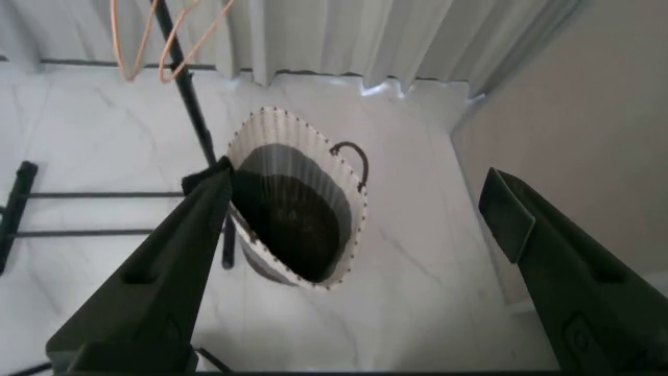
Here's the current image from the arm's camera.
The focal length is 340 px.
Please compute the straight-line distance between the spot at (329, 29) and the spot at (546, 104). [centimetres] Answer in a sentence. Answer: The straight-line distance between the spot at (329, 29) and the spot at (546, 104) is 85.1 centimetres.
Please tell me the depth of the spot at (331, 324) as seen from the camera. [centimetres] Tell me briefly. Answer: The spot at (331, 324) sits 115.4 centimetres from the camera.
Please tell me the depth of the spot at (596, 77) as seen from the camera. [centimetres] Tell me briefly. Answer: The depth at the spot at (596, 77) is 93.7 centimetres.
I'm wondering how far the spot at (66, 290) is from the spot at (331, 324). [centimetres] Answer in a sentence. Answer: As the crow flies, the spot at (331, 324) to the spot at (66, 290) is 86.5 centimetres.
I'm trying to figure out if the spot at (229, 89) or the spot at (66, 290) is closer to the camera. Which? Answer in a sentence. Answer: Checking the spot at (229, 89) against the spot at (66, 290), the one with less depth is the spot at (66, 290).
